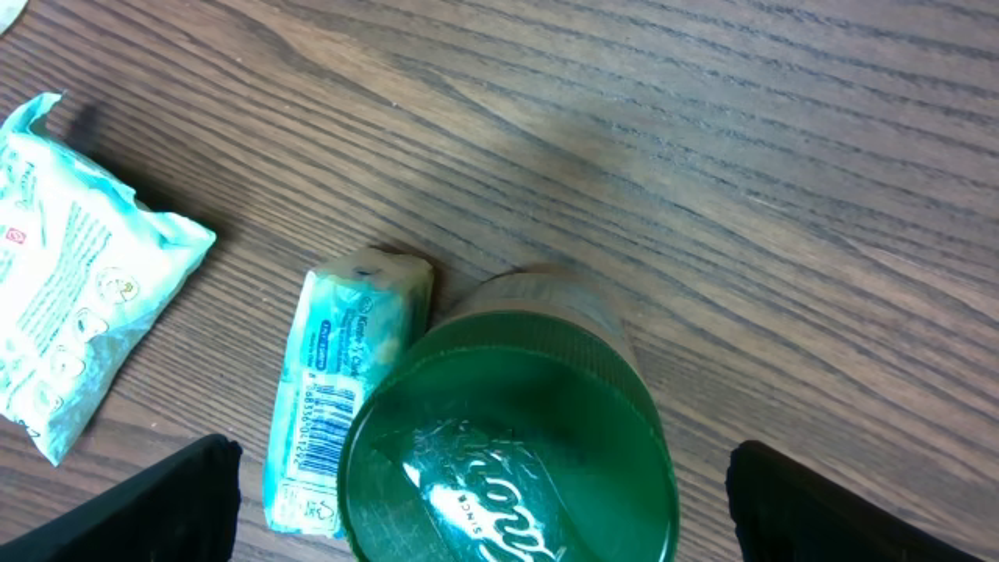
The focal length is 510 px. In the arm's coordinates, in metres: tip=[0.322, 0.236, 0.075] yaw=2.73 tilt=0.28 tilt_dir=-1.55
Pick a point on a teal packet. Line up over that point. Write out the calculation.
Teal packet: pixel (359, 322)
Where the gripper would land: (494, 464)
Offset right in the picture: about -0.038 m
Offset up in the picture: about 0.018 m
Picture right, in the arm's axes = (cos(yaw), sin(yaw)) = (cos(2.73), sin(2.73)) = (-0.916, 0.400)
Picture up, in the arm's axes = (-sin(yaw), cos(yaw)) = (-0.400, -0.916)
Move = offset right * picture right + offset up * picture up = -0.038 * (-0.916, 0.400) + 0.018 * (-0.400, -0.916) = (0.028, -0.032) m
Target = tip + move = (0.322, 0.236) + (0.028, -0.032) = (0.350, 0.204) m
Length of the move = sqrt(0.028^2 + (-0.032)^2) = 0.043 m
Lined up before the move (within 0.02 m)? 0.043 >= 0.02, so no
